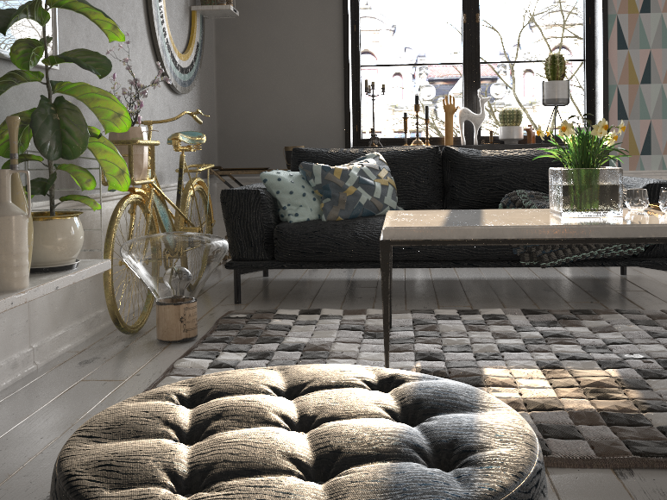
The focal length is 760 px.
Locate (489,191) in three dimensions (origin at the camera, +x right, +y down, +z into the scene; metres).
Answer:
(0.87, -0.32, 4.21)

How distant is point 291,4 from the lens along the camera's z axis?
17.4 ft

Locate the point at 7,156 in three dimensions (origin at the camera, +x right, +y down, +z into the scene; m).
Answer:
(-1.08, -0.31, 2.53)

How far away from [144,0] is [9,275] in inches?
90.7

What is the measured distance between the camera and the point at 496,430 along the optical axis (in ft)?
3.74

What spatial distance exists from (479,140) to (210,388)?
175 inches

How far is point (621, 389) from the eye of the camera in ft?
7.79

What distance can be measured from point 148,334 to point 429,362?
1.26 m

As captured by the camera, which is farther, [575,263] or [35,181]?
[575,263]

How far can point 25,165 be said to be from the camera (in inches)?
107

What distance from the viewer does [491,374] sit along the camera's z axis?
99.5 inches

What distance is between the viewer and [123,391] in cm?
251

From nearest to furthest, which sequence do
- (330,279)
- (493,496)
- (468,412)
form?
(493,496)
(468,412)
(330,279)

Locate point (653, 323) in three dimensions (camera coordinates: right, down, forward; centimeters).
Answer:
(134, 31, 323)

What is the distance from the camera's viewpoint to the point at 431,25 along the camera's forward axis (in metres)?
35.0

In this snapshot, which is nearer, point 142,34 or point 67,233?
point 67,233

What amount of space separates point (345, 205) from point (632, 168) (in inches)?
94.8

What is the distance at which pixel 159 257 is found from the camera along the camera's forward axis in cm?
293

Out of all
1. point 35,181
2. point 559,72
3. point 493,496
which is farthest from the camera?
point 559,72

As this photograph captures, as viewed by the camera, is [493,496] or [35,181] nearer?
[493,496]

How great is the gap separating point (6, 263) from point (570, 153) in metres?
1.94

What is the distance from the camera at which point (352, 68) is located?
18.1 feet

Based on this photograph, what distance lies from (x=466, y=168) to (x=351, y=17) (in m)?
1.86
